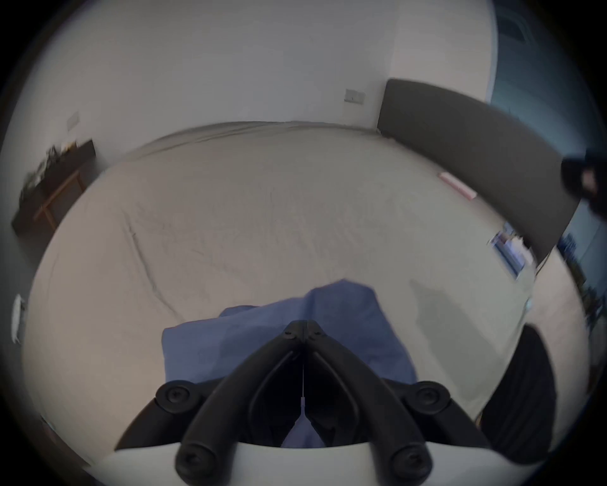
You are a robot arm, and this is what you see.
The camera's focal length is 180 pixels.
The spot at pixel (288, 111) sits 1.016 metres from the camera.
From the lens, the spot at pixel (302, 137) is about 0.761 metres away.
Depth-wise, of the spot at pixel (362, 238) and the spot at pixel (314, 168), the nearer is the spot at pixel (362, 238).
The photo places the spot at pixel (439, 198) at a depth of 0.487 metres.
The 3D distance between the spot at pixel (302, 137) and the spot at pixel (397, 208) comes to 0.601 metres.
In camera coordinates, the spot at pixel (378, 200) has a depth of 0.411 metres.
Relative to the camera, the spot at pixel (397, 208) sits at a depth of 0.398 metres.
